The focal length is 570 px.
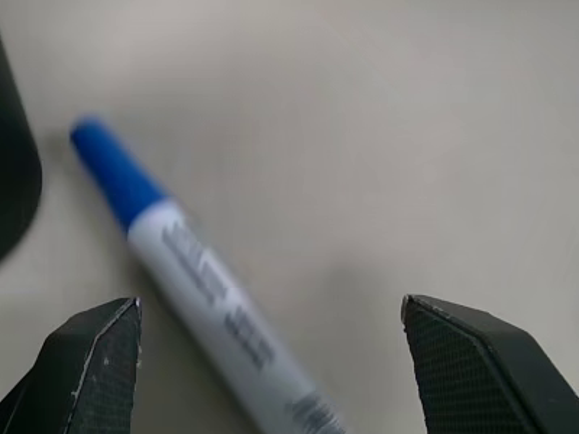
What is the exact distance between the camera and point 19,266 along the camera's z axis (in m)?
0.12

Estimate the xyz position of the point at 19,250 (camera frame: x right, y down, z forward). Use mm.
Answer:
(-60, 7, 122)

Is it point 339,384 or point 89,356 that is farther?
point 339,384

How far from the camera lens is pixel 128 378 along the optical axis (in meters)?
0.10

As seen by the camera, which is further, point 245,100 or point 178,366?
point 245,100

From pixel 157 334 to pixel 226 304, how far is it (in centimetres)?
1.9

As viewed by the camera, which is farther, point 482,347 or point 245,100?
point 245,100

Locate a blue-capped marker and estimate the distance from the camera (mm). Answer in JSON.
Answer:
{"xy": [252, 352], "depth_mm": 106}

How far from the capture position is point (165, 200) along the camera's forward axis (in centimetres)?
12.3

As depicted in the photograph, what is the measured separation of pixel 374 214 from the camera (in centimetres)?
13.8

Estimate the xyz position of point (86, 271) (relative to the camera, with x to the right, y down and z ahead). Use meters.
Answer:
(-0.045, 0.012, 0.121)

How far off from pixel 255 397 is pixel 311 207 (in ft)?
0.16

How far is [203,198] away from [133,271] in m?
0.02

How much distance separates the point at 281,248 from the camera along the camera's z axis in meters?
0.13

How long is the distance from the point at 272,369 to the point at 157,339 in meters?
0.03

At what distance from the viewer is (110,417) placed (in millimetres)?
81

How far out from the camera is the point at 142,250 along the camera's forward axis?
0.384 feet

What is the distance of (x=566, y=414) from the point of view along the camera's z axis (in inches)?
2.60
